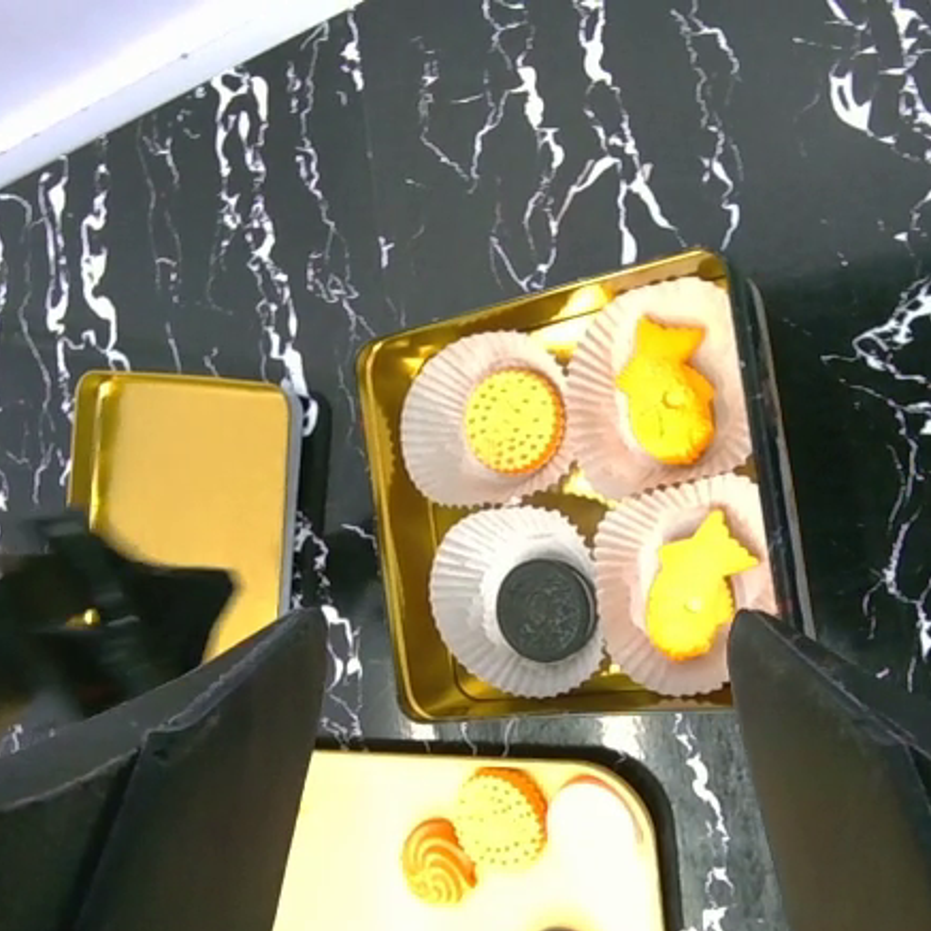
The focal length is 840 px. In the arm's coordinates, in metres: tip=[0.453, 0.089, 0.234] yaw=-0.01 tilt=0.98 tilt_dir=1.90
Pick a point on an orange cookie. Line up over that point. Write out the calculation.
Orange cookie: at (514, 410)
Spot straight below the gripper: (759, 581)
Offset right in the picture: about -0.107 m
Offset up in the picture: about 0.075 m
Picture right, in the arm's axes = (cos(yaw), sin(yaw)) = (cos(-0.01), sin(-0.01)) = (1.000, -0.010)
Picture up, in the arm's axes = (-sin(yaw), cos(yaw)) = (0.010, 1.000)
Move = offset right * picture right + offset up * picture up = -0.107 * (1.000, -0.010) + 0.075 * (0.010, 1.000) = (-0.106, 0.076) m
Target = tip + move = (0.453, 0.089) + (-0.106, 0.076) = (0.347, 0.165) m
Distance to move = sqrt((-0.106)^2 + 0.076^2) = 0.130 m
Lined up before the move (within 0.02 m)? 0.130 >= 0.02, so no
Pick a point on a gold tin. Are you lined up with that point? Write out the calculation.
Gold tin: at (437, 691)
Spot straight below the gripper: (759, 581)
Offset right in the picture: about -0.140 m
Offset up in the picture: about -0.051 m
Picture right, in the arm's axes = (cos(yaw), sin(yaw)) = (cos(-0.01), sin(-0.01)) = (1.000, -0.010)
Picture up, in the arm's axes = (-sin(yaw), cos(yaw)) = (0.010, 1.000)
Move = offset right * picture right + offset up * picture up = -0.140 * (1.000, -0.010) + (-0.051) * (0.010, 1.000) = (-0.141, -0.050) m
Target = tip + move = (0.453, 0.089) + (-0.141, -0.050) = (0.312, 0.039) m
Distance to move = sqrt((-0.141)^2 + (-0.050)^2) = 0.150 m
Lined up (within 0.02 m)? 0.150 >= 0.02, so no
